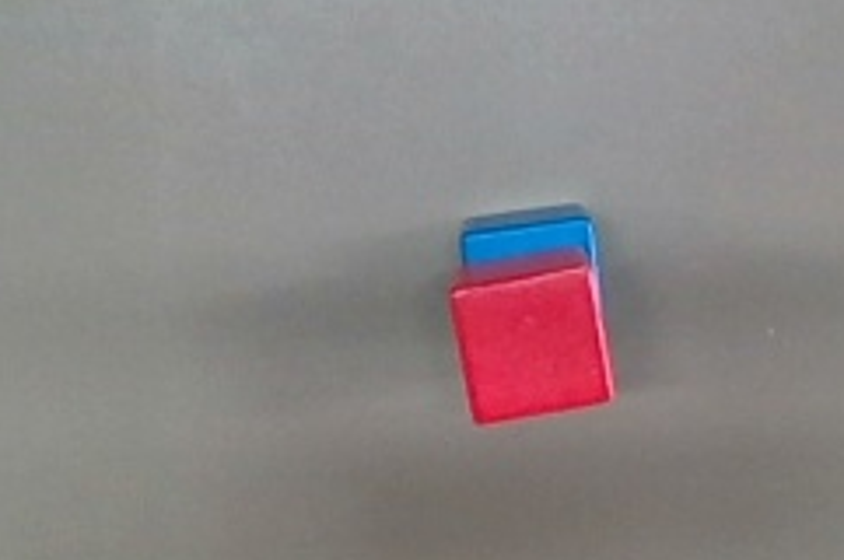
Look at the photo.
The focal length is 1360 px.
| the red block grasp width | 2 inches |
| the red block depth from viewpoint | 18 inches |
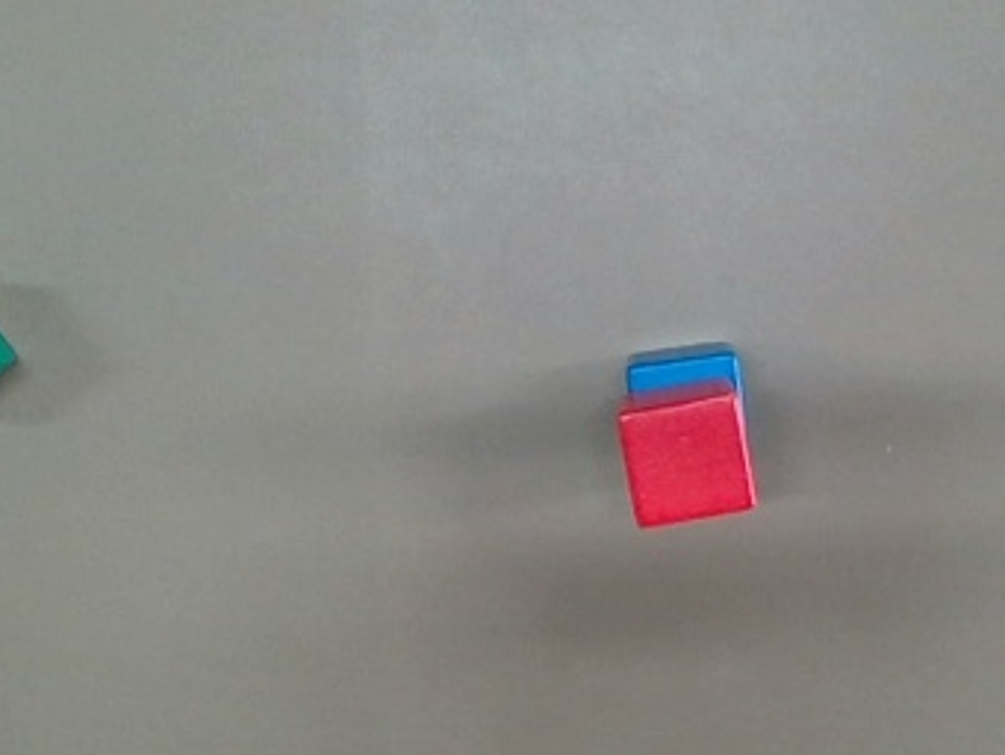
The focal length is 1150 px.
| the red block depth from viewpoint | 18 inches |
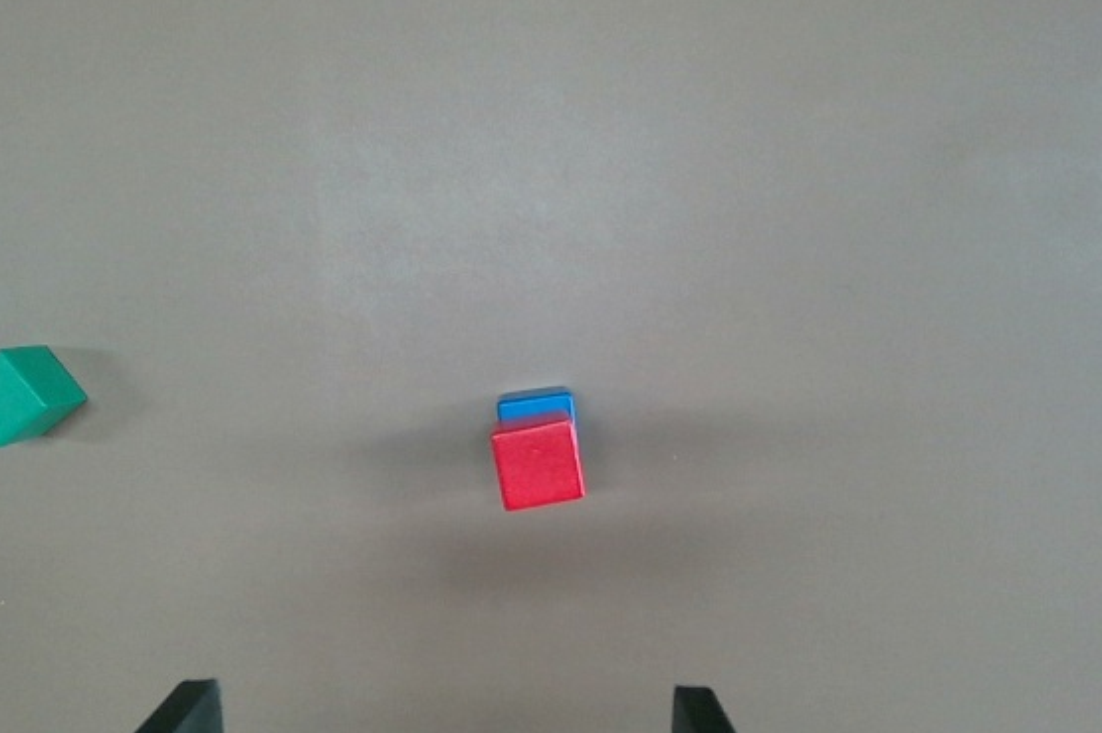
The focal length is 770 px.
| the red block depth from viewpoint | 18 inches |
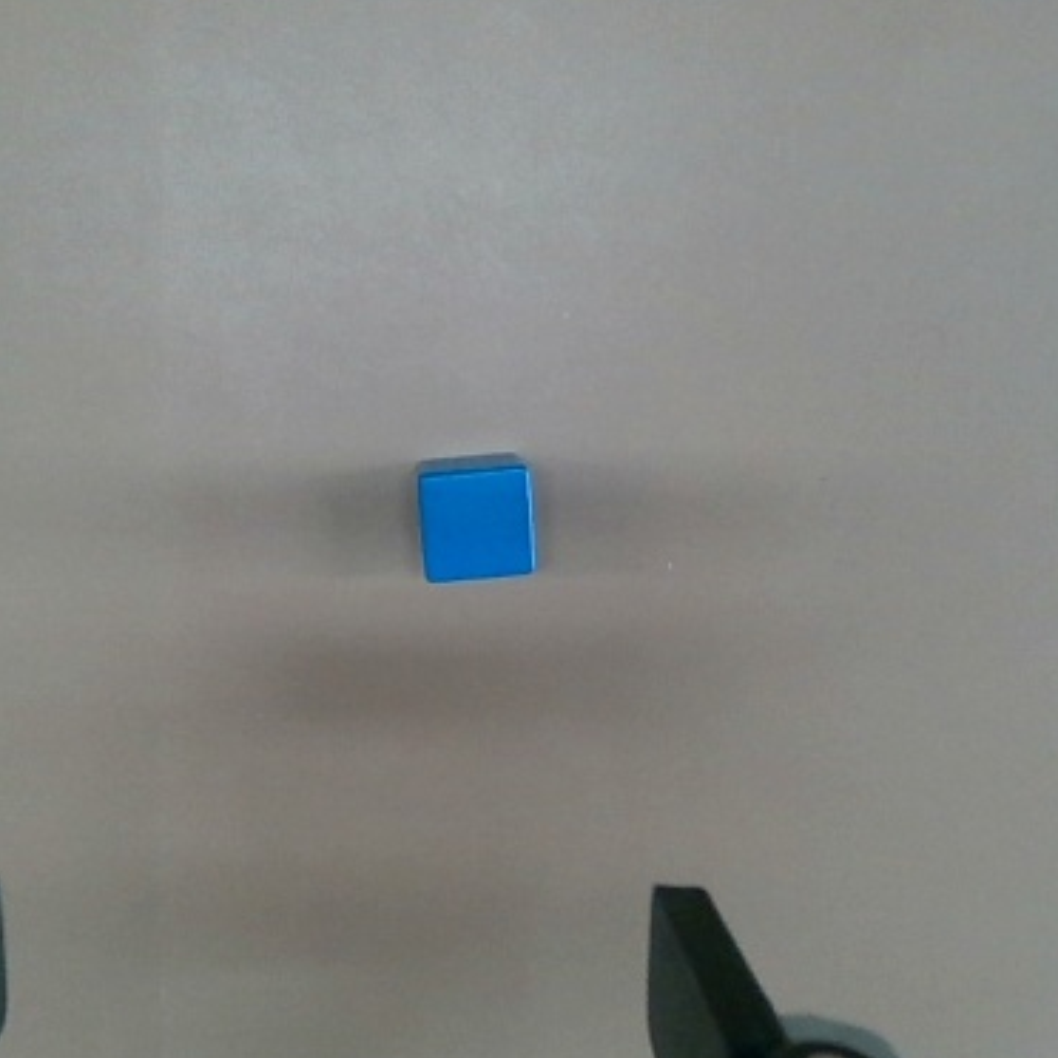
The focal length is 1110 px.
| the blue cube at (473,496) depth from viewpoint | 19 inches |
